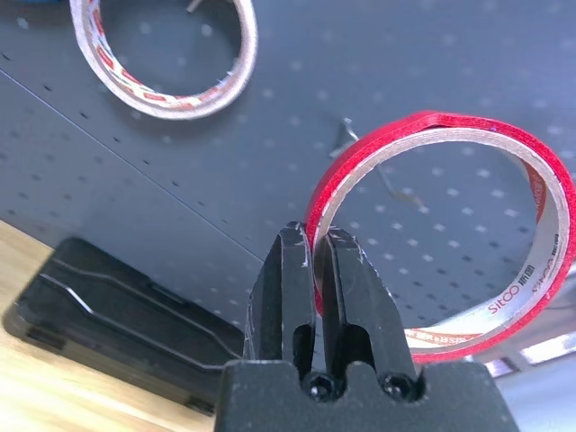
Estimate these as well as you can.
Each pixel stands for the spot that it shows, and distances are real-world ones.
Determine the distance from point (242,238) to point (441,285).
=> 190 millimetres
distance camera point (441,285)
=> 333 millimetres
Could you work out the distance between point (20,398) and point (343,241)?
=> 254 millimetres
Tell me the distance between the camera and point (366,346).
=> 79 millimetres
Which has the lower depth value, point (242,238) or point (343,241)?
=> point (343,241)
